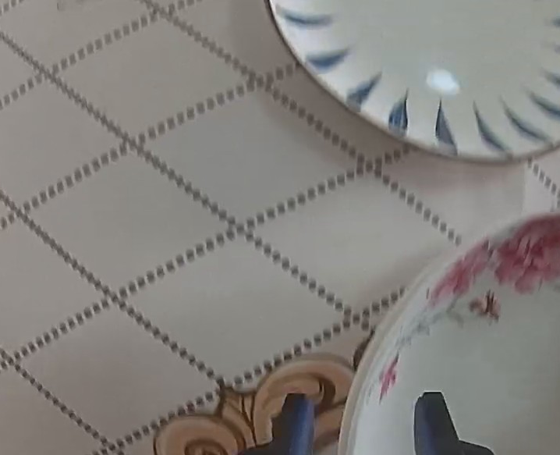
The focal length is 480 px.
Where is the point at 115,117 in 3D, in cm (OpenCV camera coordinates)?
(-7.7, -5.1, 20.9)

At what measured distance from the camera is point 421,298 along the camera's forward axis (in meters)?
0.16

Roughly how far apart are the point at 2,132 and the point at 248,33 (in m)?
0.13

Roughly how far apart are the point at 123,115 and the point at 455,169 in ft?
0.51

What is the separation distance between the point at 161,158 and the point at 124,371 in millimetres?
95

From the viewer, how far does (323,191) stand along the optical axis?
210mm

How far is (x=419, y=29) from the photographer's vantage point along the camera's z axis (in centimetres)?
22.1

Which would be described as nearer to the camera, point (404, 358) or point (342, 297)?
point (404, 358)

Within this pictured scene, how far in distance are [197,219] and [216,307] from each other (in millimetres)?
38

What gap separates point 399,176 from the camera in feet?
0.70

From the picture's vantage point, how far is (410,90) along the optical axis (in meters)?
0.21

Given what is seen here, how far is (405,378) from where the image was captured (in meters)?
0.18

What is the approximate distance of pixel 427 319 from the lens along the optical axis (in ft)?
0.59

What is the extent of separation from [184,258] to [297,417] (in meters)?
0.11

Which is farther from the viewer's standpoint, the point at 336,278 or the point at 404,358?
the point at 336,278

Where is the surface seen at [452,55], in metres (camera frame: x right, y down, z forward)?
(0.084, -0.089, 0.220)

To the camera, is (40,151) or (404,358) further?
(40,151)

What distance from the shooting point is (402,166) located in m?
0.21

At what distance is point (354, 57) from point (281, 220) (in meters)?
0.09

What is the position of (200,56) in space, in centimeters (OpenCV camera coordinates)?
(-3.9, -8.0, 21.4)

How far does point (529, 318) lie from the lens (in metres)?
0.19
